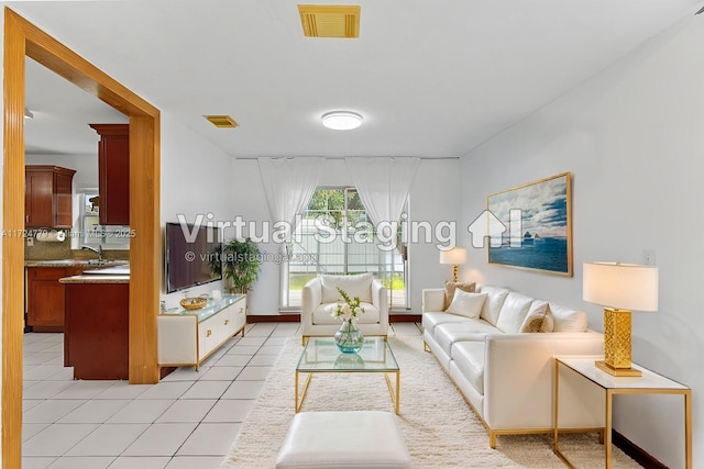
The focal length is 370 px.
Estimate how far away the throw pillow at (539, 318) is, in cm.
288.9
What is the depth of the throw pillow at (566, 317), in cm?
277.3
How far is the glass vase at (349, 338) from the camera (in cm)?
336.1
